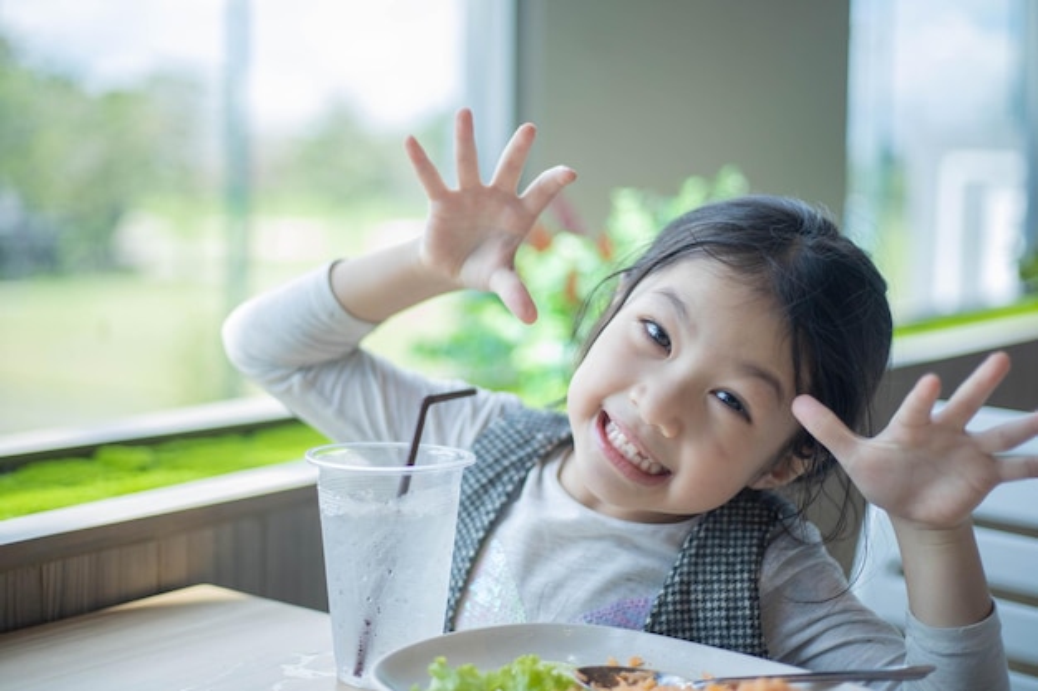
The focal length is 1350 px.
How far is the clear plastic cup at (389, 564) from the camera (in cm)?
111.2
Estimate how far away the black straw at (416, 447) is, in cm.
116.5
